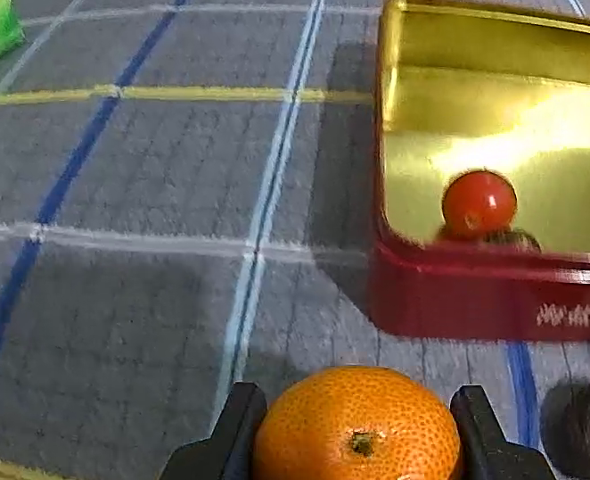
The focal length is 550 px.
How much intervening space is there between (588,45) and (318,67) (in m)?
0.160

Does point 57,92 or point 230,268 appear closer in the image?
point 230,268

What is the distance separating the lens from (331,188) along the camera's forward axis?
24.6 centimetres

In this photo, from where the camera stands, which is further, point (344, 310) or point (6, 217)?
point (6, 217)

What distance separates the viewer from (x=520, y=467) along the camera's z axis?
81 millimetres

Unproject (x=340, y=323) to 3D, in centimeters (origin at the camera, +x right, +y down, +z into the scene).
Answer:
(1.7, 3.1, 20.0)

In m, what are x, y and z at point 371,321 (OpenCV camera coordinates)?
(0.028, 0.030, 0.200)

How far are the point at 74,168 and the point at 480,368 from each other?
0.704ft

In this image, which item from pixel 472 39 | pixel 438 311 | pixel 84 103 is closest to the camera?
pixel 438 311

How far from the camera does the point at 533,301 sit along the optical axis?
0.552 feet

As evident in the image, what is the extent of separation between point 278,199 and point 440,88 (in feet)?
0.393

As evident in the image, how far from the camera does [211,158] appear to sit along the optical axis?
0.264 metres

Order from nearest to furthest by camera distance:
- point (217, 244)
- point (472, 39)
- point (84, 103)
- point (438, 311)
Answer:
point (438, 311) < point (217, 244) < point (472, 39) < point (84, 103)

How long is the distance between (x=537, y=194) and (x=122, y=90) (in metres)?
0.238

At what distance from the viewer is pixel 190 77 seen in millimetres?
312

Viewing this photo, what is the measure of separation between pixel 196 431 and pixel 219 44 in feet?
0.815

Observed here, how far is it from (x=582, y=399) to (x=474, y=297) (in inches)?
1.99

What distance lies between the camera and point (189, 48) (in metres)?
0.335

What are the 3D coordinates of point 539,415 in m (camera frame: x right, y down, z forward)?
(0.084, 0.061, 0.169)

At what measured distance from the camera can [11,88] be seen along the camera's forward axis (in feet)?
1.069

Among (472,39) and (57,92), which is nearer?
(472,39)

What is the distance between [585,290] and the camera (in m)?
0.160

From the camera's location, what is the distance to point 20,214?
0.248 m
